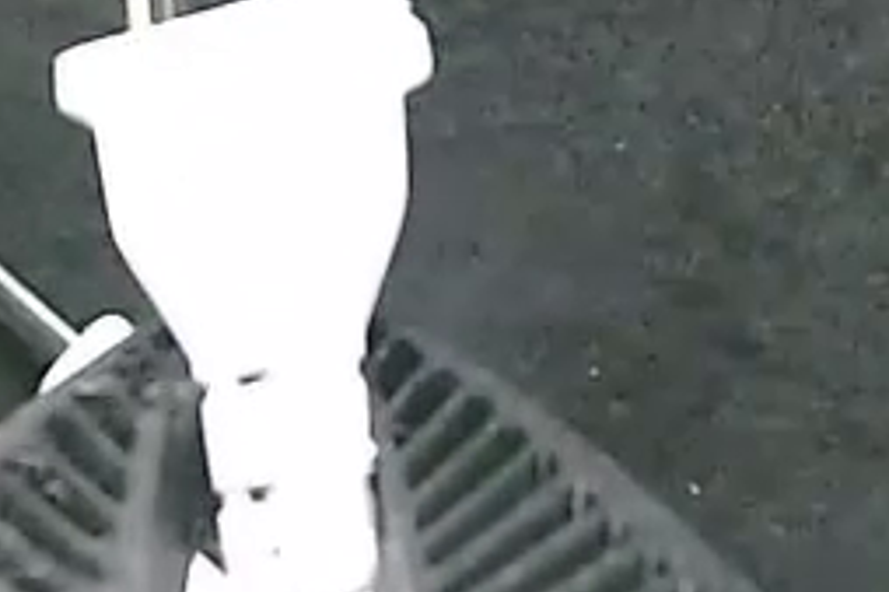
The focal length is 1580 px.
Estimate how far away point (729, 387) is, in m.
0.171
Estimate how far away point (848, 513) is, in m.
0.168
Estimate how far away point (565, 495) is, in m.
0.105
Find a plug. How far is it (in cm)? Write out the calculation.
Pixel: (246, 120)
Edges: (132, 266), (409, 167)
Span in pixels = √((409 - 132)² + (266 - 167)²) = 294 px
True span ≈ 2.2 cm
Distance = focal length · true span / span in pixels = 1580 · 2.2 / 294 = 11.8 cm
